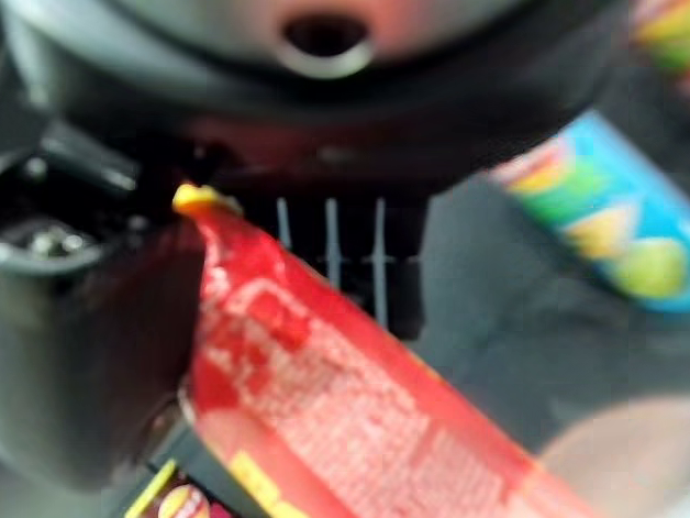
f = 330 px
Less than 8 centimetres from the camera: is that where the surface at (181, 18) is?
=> yep
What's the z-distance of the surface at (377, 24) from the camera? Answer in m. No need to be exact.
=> Roughly 0.04 metres from the viewpoint.
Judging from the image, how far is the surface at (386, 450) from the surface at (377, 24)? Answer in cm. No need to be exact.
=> Around 8 centimetres.
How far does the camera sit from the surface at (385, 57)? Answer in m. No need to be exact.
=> Roughly 0.05 metres from the viewpoint.
